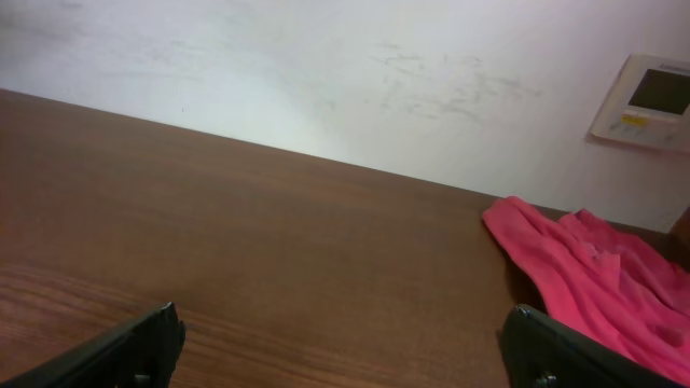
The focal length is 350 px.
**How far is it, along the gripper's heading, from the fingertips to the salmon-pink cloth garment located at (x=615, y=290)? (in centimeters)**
Roughly 22 cm

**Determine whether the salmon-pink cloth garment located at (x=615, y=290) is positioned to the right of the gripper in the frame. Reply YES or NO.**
YES

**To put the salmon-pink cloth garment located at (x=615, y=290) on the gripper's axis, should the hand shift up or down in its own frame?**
Down

